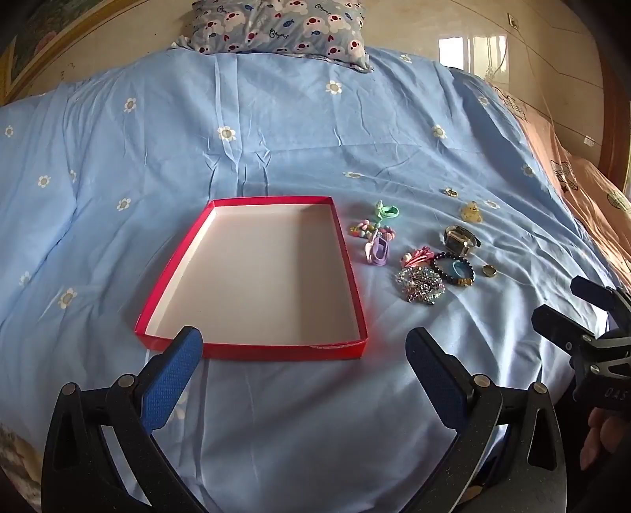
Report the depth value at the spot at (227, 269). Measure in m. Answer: 0.289 meters.
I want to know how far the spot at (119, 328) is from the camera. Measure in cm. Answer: 21.4 centimeters.
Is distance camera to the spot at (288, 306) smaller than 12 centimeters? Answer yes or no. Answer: No.
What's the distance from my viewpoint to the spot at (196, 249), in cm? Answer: 32.2 centimeters.
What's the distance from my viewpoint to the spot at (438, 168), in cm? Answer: 52.7 centimeters.
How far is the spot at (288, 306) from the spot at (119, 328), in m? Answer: 0.204 meters.
